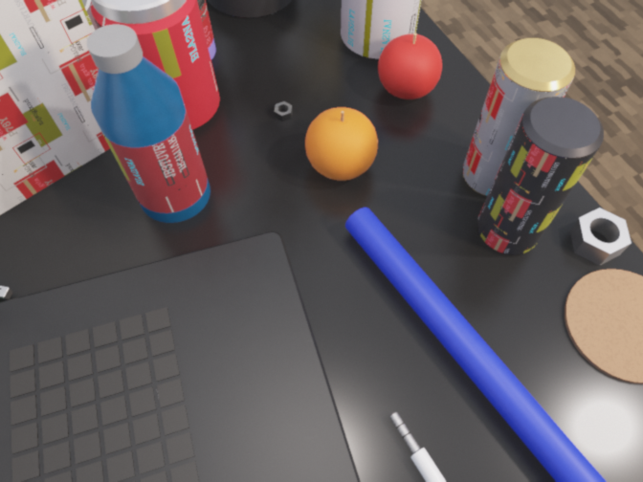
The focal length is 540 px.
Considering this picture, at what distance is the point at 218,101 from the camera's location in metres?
0.528

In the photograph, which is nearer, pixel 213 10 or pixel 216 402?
pixel 216 402

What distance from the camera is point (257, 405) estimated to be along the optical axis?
37.7 centimetres

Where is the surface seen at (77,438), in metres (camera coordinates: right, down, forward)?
(-0.161, 0.130, 0.367)

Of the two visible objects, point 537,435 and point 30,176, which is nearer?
point 537,435

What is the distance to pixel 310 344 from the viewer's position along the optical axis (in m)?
0.398

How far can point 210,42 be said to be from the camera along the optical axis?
0.555 m

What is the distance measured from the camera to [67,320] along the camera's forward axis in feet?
1.347

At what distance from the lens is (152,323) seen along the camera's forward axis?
407 millimetres

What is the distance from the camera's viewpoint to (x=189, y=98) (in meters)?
0.483

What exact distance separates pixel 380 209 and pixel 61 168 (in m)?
0.280

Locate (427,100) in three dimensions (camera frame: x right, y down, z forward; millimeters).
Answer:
(106, -140, 539)

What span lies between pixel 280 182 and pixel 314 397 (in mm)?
198

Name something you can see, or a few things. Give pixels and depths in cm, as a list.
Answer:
- nut (283, 107): 52.9 cm
- coaster (627, 326): 41.0 cm

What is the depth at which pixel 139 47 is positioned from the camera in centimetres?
34.9

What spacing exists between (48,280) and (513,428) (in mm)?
368

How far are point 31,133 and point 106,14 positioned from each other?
0.370 ft
